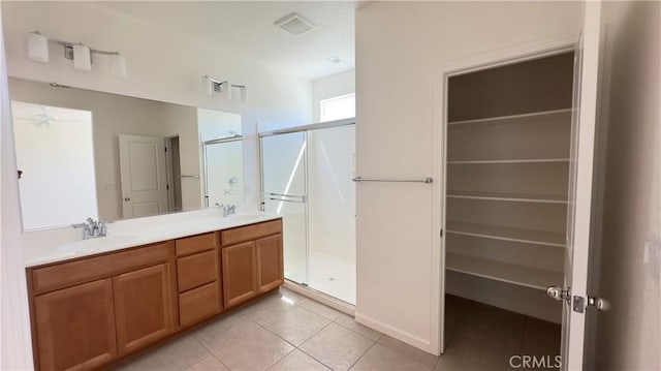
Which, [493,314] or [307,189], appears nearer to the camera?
[493,314]

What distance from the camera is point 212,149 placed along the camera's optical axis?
3031 mm

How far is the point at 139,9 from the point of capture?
224 centimetres

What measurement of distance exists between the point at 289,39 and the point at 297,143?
1205mm

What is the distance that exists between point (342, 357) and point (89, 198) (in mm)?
2289

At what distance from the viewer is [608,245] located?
1401 millimetres

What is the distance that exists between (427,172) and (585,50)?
113 cm

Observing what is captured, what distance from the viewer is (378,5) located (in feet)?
7.10

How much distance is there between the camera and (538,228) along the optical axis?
2.41 metres

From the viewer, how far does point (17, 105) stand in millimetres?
1901

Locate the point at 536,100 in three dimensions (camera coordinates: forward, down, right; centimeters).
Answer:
(243, -73, 179)

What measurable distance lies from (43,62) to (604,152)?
3.54 m

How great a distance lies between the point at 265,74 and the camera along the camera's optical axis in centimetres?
345

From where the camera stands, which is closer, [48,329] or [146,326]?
[48,329]

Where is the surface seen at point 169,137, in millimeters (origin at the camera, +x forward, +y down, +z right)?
(2691, -456, -1541)

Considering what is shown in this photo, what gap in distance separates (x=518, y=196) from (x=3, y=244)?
117 inches

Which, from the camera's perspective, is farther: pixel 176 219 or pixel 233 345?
pixel 176 219

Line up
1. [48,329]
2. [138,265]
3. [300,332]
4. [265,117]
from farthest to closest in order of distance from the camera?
[265,117] > [300,332] > [138,265] > [48,329]

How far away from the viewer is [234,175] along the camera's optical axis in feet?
10.6

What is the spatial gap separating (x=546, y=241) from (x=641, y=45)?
5.10 ft

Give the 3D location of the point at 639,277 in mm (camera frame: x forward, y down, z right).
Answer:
(968, 317, 1068)

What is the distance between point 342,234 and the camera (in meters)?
3.96

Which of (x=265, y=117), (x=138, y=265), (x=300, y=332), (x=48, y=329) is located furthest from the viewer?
(x=265, y=117)
